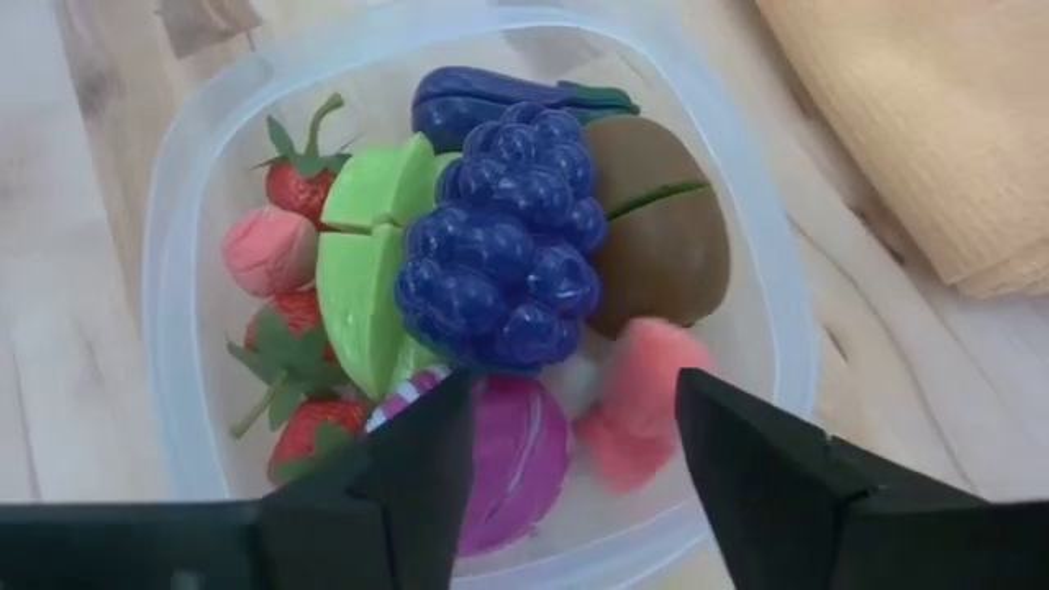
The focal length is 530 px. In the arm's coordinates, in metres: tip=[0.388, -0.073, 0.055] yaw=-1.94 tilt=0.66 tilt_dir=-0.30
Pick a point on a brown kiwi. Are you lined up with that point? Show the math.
Brown kiwi: at (666, 230)
Where the gripper would land if it went straight down: (573, 409)
Gap right in the picture: about 0.024 m
Gap up in the picture: about 0.041 m
Picture right, in the arm's axes = (cos(yaw), sin(yaw)) = (cos(-1.94), sin(-1.94)) = (-0.361, -0.933)
Picture up, in the arm's axes = (-sin(yaw), cos(yaw)) = (0.933, -0.361)
Move = gap right * picture right + gap up * picture up = 0.024 * (-0.361, -0.933) + 0.041 * (0.933, -0.361) = (0.030, -0.037) m
New position = tip + move = (0.388, -0.073) + (0.030, -0.037) = (0.418, -0.110) m
Distance to move = sqrt(0.030^2 + (-0.037)^2) = 0.048 m
Lined up (within 0.02 m)? 0.048 >= 0.02, so no
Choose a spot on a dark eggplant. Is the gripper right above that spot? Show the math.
Dark eggplant: at (490, 99)
Where the gripper would land if it went straight down: (573, 409)
Gap right in the picture: about -0.024 m
Gap up in the picture: about 0.095 m
Picture right, in the arm's axes = (cos(yaw), sin(yaw)) = (cos(-1.94), sin(-1.94)) = (-0.361, -0.933)
Picture up, in the arm's axes = (-sin(yaw), cos(yaw)) = (0.933, -0.361)
Move = gap right * picture right + gap up * picture up = -0.024 * (-0.361, -0.933) + 0.095 * (0.933, -0.361) = (0.097, -0.012) m
New position = tip + move = (0.388, -0.073) + (0.097, -0.012) = (0.485, -0.085) m
Distance to move = sqrt(0.097^2 + (-0.012)^2) = 0.098 m
Lined up (within 0.02 m)? 0.098 >= 0.02, so no
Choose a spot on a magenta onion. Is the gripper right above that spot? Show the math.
Magenta onion: at (510, 459)
Where the gripper would land if it went straight down: (573, 409)
Gap right in the picture: about -0.015 m
Gap up in the picture: about -0.013 m
Picture right, in the arm's axes = (cos(yaw), sin(yaw)) = (cos(-1.94), sin(-1.94)) = (-0.361, -0.933)
Picture up, in the arm's axes = (-sin(yaw), cos(yaw)) = (0.933, -0.361)
Move = gap right * picture right + gap up * picture up = -0.015 * (-0.361, -0.933) + (-0.013) * (0.933, -0.361) = (-0.007, 0.019) m
New position = tip + move = (0.388, -0.073) + (-0.007, 0.019) = (0.381, -0.054) m
Distance to move = sqrt((-0.007)^2 + 0.019^2) = 0.02025 m
Lined up (within 0.02 m)? 0.02025 >= 0.02, so no
